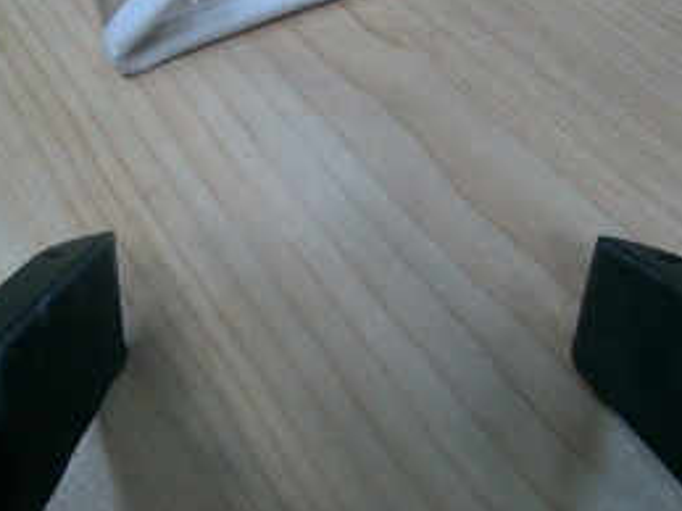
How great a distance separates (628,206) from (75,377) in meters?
0.106

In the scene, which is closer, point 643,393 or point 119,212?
point 643,393

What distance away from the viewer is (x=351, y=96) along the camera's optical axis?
0.419 ft

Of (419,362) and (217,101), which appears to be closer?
(419,362)

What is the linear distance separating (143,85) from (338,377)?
0.259 feet

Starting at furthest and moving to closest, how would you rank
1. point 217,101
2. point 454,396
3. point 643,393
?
1. point 217,101
2. point 454,396
3. point 643,393

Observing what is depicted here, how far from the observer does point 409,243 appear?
11.3 centimetres

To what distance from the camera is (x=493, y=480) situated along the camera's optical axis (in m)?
0.095

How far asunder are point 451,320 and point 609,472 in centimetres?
3.4

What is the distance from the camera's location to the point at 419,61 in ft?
0.437

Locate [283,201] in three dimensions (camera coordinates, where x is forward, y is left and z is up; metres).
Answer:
(0.115, 0.012, 0.011)

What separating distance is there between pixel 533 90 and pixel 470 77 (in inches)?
0.56

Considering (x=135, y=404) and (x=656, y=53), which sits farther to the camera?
(x=656, y=53)

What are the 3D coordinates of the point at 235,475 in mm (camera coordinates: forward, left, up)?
(92, 17, -35)

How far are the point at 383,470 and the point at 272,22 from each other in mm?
104

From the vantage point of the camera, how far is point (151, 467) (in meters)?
0.091

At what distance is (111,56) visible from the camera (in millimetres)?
125

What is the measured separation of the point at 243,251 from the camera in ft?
0.360

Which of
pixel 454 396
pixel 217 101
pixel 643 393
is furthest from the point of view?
pixel 217 101

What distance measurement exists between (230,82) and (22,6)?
60 mm

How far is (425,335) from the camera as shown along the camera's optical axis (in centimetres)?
10.5

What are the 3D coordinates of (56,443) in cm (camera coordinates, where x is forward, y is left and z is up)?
(7.0, 3.6, -2.4)

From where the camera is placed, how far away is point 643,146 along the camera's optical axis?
0.126 meters
